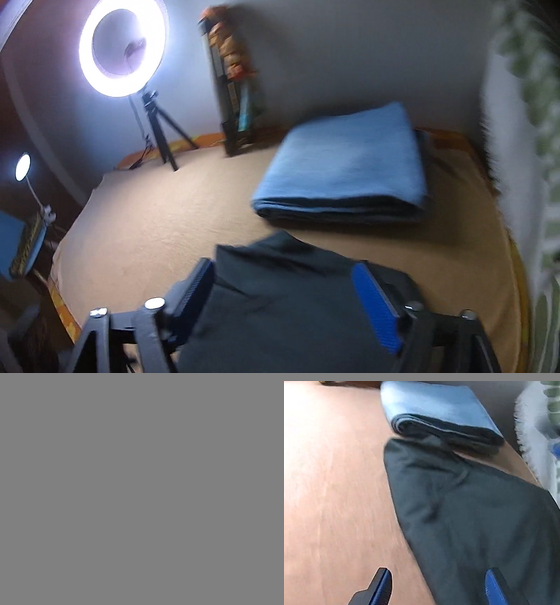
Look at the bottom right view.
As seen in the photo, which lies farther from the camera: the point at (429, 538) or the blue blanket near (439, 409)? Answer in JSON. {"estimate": "blue blanket near (439, 409)"}
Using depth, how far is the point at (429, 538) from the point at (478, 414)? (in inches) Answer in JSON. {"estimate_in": 12.1}
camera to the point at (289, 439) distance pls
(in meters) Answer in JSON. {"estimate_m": 0.199}
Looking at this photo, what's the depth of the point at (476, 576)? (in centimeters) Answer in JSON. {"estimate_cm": 16.0}
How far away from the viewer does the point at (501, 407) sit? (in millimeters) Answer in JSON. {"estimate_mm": 570}
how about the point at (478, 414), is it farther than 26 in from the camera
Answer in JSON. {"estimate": false}
